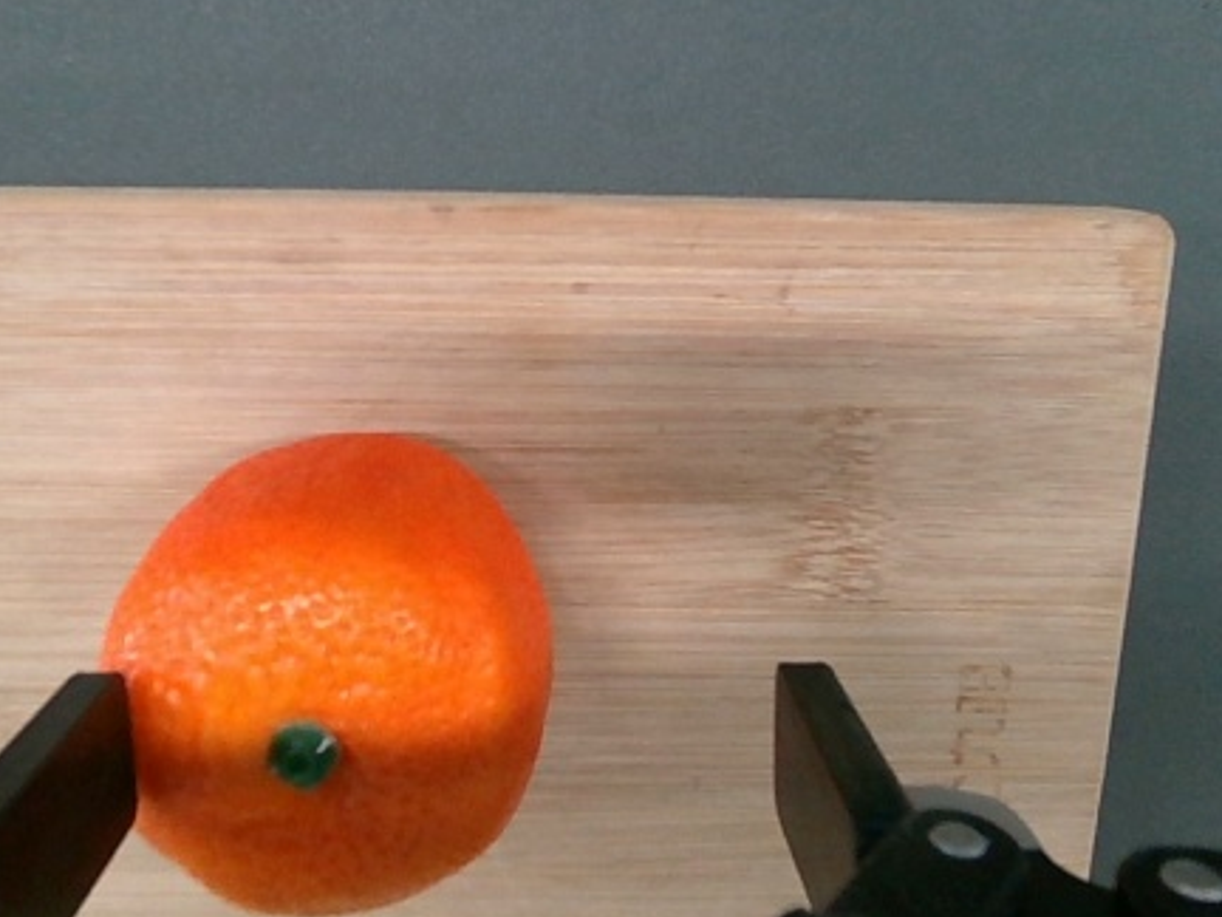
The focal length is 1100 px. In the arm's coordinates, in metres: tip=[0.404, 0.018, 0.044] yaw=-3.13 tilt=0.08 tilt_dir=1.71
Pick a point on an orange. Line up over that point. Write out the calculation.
Orange: pixel (329, 669)
Spot straight below the gripper: (460, 738)
Gap right in the picture ~ -0.015 m
Gap up in the picture ~ 0.021 m
Picture right, in the arm's axes = (cos(yaw), sin(yaw)) = (cos(-3.13), sin(-3.13)) = (-1.000, -0.012)
Picture up, in the arm's axes = (-sin(yaw), cos(yaw)) = (0.012, -1.000)
Move = gap right * picture right + gap up * picture up = -0.015 * (-1.000, -0.012) + 0.021 * (0.012, -1.000) = (0.015, -0.021) m
Target = tip + move = (0.404, 0.018) + (0.015, -0.021) = (0.419, -0.003) m
Length of the move = sqrt(0.015**2 + (-0.021)**2) = 0.026 m
Already lined up (within 0.02 m)? 0.026 >= 0.02, so no
